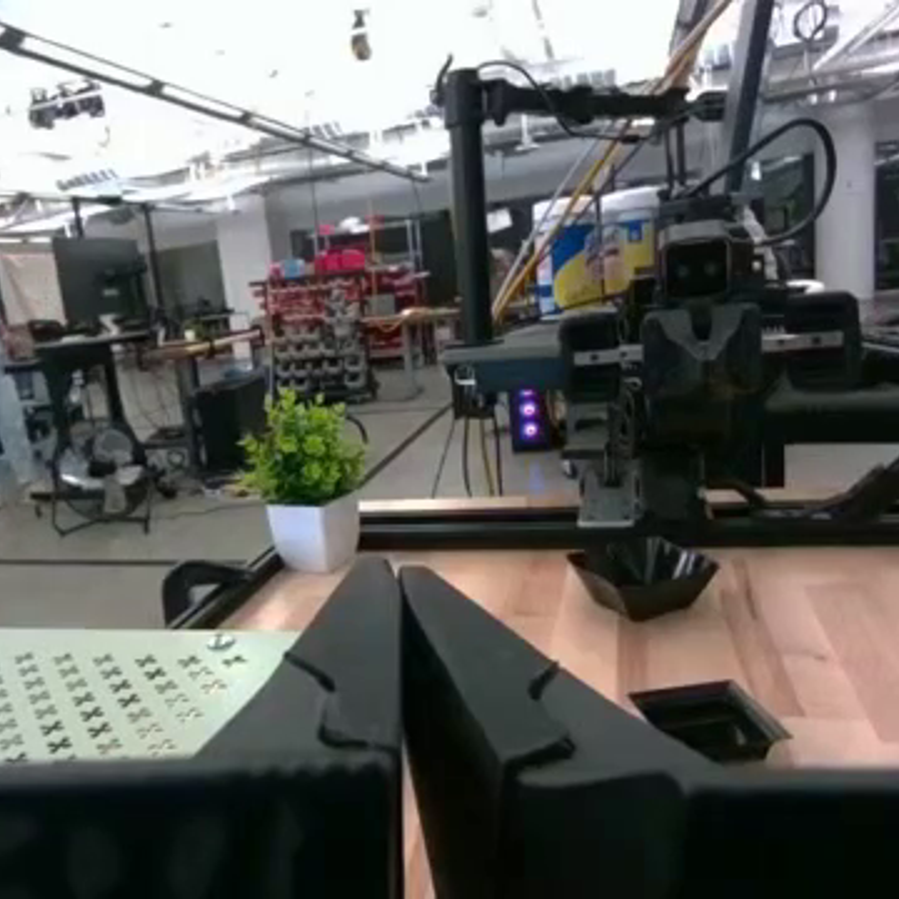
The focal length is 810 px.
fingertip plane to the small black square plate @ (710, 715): 23.6 cm.
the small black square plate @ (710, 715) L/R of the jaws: Right.
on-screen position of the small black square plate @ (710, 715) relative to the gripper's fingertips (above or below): Below.
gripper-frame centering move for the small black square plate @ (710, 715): Right: 17.7 cm, then down: 20.1 cm.
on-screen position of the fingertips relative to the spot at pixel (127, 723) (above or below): Above.
